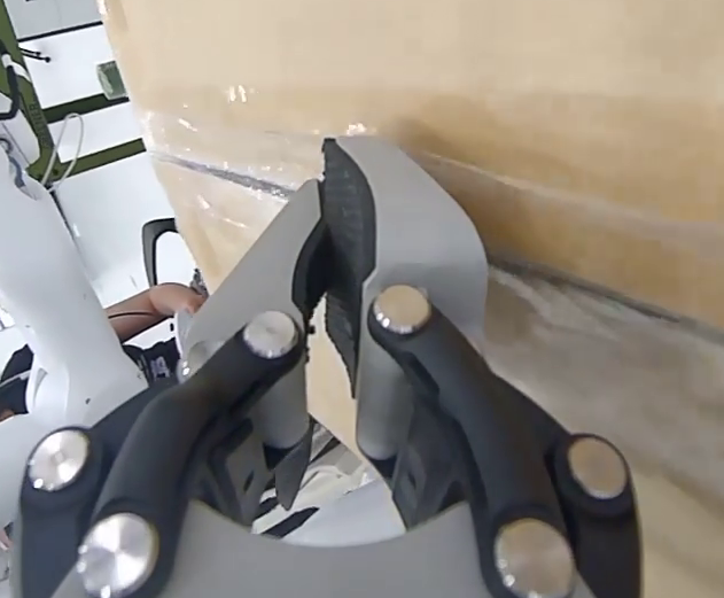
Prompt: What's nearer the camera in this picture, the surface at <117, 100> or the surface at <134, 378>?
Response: the surface at <134, 378>

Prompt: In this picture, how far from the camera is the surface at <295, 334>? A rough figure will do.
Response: about 9 centimeters

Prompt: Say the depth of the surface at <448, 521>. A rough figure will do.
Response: about 7 centimeters

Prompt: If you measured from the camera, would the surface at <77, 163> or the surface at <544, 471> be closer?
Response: the surface at <544, 471>

